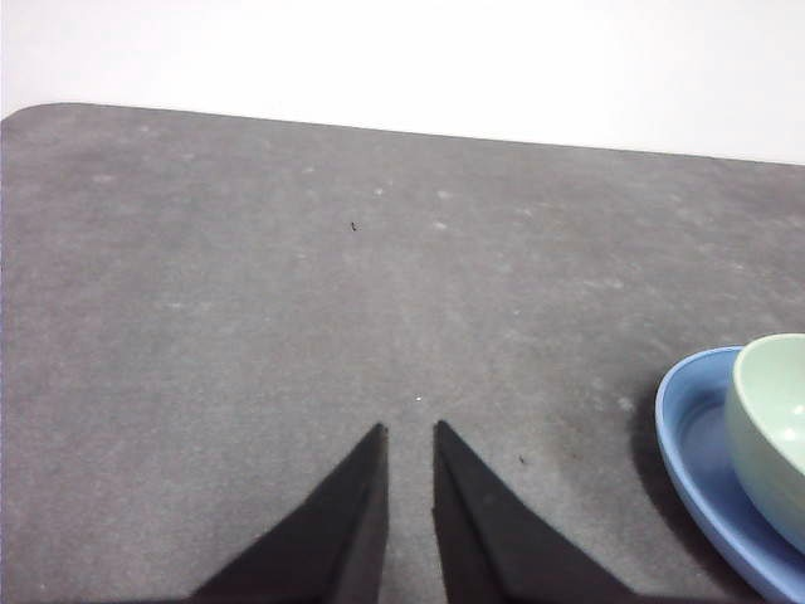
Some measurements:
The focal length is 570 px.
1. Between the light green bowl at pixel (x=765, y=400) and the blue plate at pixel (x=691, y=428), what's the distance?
The actual distance between the light green bowl at pixel (x=765, y=400) and the blue plate at pixel (x=691, y=428) is close to 0.038 m.
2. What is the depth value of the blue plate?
The blue plate is at a depth of 0.309 m.
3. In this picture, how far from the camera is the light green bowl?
From where the picture was taken, the light green bowl is about 0.291 m away.
